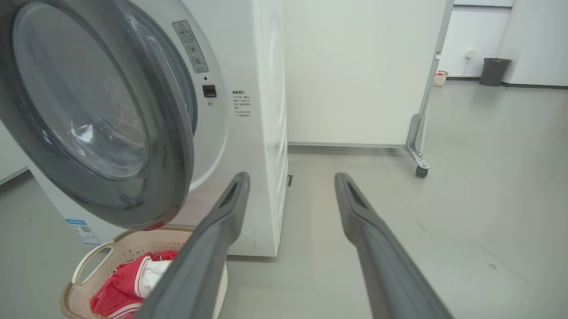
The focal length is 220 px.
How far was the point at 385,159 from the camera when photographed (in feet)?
3.597

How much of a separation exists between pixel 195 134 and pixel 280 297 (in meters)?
0.430

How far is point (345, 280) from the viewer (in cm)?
56.3

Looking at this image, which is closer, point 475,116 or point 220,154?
point 220,154

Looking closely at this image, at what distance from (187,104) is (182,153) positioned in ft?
0.481

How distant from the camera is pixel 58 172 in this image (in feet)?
1.421

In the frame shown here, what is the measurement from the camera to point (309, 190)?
906 millimetres

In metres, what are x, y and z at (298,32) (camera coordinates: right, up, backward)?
(0.058, 0.562, -0.834)

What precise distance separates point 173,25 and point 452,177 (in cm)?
111.6

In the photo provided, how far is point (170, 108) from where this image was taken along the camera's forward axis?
264 mm

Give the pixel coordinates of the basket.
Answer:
(88, 261)

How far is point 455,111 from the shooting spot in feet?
5.661

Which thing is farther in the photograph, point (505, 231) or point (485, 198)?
point (485, 198)

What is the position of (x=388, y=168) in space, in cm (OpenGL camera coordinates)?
(49.6, 4.1, -102.1)

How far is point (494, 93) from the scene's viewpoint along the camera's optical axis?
2.224 m

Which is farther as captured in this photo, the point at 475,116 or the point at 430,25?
the point at 475,116

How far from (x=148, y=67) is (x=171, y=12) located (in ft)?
0.501

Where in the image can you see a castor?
[421,173]

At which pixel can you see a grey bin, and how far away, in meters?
(494,71), 2.470 meters

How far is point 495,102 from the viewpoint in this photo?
192.8 cm
